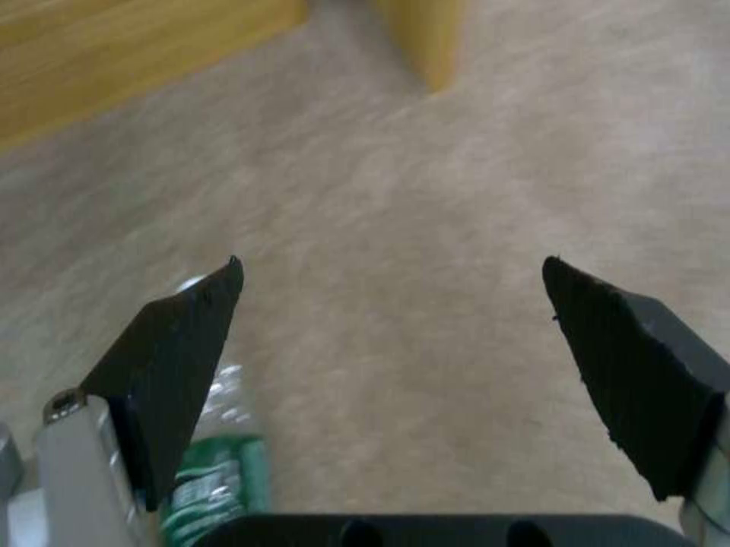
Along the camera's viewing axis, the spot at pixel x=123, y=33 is 37.5 cm out.
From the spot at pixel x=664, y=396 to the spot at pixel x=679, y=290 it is 32.5 cm.
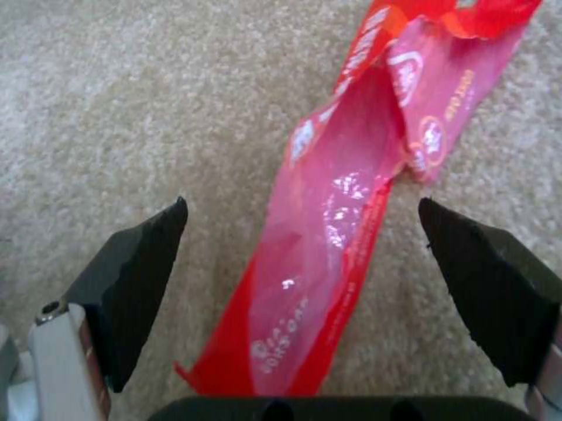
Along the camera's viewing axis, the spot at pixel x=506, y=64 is 14.6 cm out.
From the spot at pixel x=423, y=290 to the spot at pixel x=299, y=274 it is 5.0 cm.
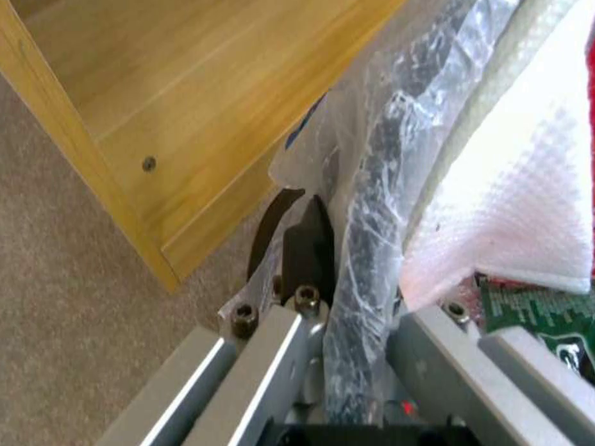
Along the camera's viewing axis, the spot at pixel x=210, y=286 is 38.8 cm out.
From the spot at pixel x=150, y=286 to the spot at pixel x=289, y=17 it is 31.5 cm.
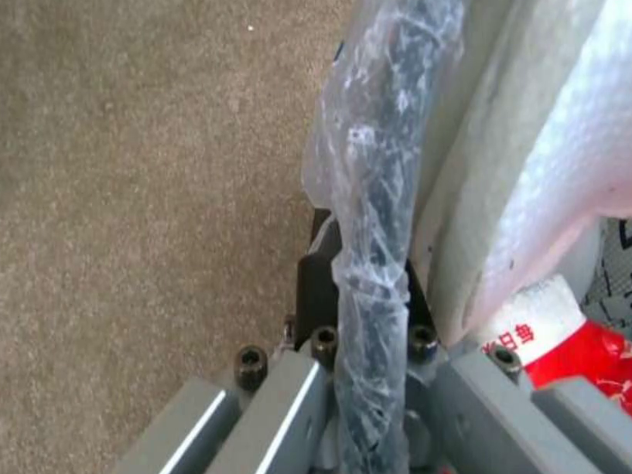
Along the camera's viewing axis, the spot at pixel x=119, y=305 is 30.6 cm out.
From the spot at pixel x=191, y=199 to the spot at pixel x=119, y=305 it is 9.0 cm.
